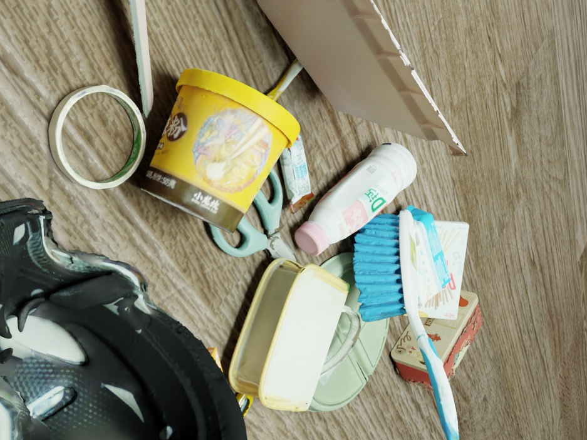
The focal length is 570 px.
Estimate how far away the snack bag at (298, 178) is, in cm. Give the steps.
Edges: (300, 135), (292, 212)
Actual span ≈ 9.0 cm
Span in pixels = sqrt((300 - 292)^2 + (212 - 135)^2) = 77 px
Distance from the camera = focal length * actual span / span in pixels = 570 * 9.0 / 77 = 66.6 cm
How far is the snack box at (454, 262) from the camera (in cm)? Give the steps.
Edges: (443, 220), (431, 318)
Actual span ≈ 15.6 cm
Span in pixels = sqrt((443 - 431)^2 + (318 - 220)^2) = 99 px
Distance from the camera = focal length * actual span / span in pixels = 570 * 15.6 / 99 = 89.8 cm
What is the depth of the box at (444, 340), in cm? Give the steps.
Edges: (396, 371), (482, 315)
Actual span ≈ 17.0 cm
Span in pixels = sqrt((482 - 396)^2 + (371 - 315)^2) = 103 px
Distance from the camera = focal length * actual span / span in pixels = 570 * 17.0 / 103 = 94.1 cm
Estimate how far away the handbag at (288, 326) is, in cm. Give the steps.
Edges: (296, 262), (243, 413)
Actual span ≈ 19.2 cm
Span in pixels = sqrt((296 - 243)^2 + (413 - 262)^2) = 160 px
Distance from the camera = focal length * actual span / span in pixels = 570 * 19.2 / 160 = 68.4 cm
